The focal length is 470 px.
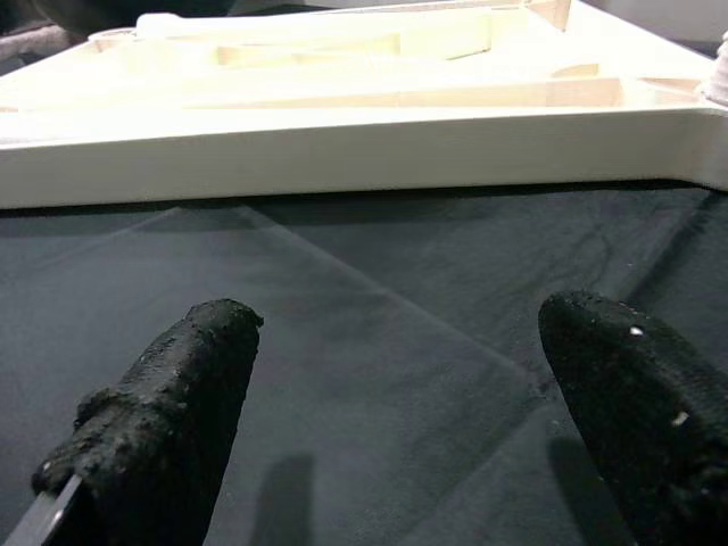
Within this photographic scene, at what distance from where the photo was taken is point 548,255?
0.173 m

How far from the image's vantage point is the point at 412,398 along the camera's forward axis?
5.26 inches

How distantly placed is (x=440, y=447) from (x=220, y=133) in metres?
0.156

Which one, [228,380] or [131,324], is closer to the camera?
[228,380]

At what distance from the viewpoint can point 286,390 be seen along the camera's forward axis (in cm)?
13.9

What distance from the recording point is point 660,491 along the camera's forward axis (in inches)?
2.57

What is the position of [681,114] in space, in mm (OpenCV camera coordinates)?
(128, -64, 186)

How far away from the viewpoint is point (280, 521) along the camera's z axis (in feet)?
0.354

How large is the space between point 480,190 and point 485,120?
0.034 metres

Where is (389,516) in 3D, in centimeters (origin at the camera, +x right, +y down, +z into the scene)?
(0.5, 5.8, 10.8)

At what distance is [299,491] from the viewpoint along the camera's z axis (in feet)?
0.375

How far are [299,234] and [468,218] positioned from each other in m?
0.072

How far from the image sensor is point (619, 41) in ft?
0.931

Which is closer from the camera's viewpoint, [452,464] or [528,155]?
[452,464]

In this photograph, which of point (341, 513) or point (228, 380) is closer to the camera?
point (228, 380)

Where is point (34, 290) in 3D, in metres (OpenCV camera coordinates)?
(-0.137, 0.008, 0.184)

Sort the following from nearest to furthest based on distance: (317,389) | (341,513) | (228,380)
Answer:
(228,380)
(341,513)
(317,389)

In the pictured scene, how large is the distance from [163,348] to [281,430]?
65mm

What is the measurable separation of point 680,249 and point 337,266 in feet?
0.421

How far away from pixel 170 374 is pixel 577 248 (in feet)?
0.509

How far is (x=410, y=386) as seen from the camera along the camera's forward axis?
13.7cm

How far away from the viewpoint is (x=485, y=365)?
140 millimetres

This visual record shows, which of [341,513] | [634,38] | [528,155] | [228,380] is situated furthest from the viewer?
[634,38]
